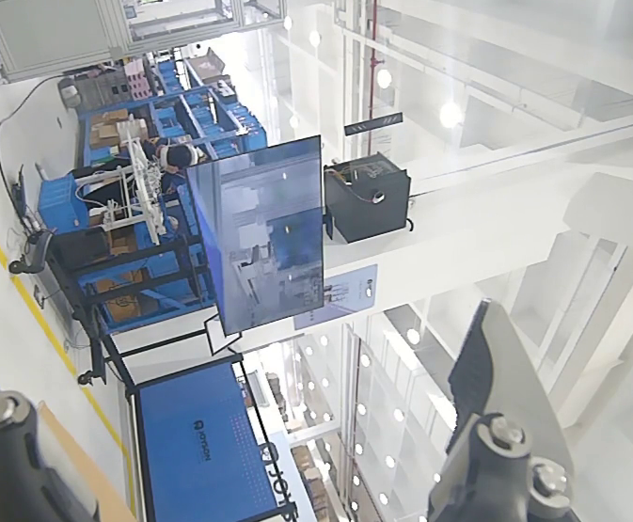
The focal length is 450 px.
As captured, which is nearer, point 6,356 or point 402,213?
point 6,356

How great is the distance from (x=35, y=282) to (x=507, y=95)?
5.545 metres

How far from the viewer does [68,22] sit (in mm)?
2535

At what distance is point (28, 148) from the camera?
9.284 ft

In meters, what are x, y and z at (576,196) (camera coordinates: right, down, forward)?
(2.189, -0.545, 4.064)

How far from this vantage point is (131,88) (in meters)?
4.725

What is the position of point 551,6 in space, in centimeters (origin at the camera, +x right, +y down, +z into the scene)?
(240.3, -260.8, 490.3)

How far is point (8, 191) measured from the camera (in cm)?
228.7

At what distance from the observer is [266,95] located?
6.847 m

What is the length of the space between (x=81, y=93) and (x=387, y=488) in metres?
7.492

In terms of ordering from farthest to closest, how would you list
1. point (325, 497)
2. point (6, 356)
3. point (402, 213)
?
point (325, 497), point (402, 213), point (6, 356)

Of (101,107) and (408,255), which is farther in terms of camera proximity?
(101,107)

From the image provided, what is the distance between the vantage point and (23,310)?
6.867 feet

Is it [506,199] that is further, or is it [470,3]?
[470,3]

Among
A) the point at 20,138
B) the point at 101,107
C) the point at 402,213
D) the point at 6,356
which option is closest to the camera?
the point at 6,356

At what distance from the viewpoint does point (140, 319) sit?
9.335ft

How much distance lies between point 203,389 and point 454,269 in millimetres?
2214

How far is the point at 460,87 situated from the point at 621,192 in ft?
9.454

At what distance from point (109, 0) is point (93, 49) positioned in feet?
0.981

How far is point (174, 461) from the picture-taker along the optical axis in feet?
9.436

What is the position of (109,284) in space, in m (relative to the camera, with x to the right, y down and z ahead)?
(-1.278, 0.143, 2.653)

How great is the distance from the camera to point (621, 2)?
174.89 inches

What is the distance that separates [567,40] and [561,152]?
158.4 centimetres
